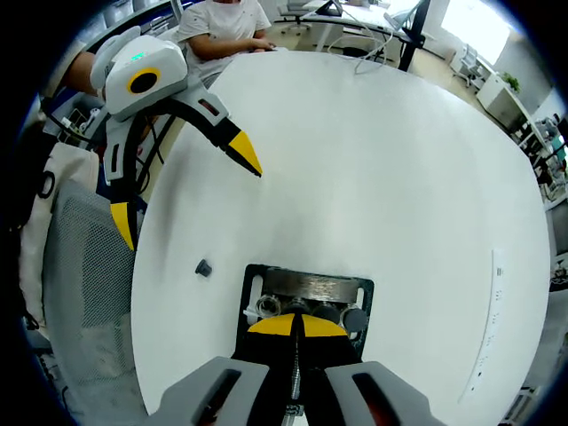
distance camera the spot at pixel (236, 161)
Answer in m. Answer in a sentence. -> I'd say 0.181 metres.
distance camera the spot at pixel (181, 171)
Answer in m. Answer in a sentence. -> I'd say 0.238 metres.
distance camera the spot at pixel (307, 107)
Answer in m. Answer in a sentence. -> I'd say 0.262 metres.
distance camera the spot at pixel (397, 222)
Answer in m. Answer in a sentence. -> I'd say 0.207 metres.
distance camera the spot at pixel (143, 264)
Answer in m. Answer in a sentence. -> I'd say 0.203 metres.
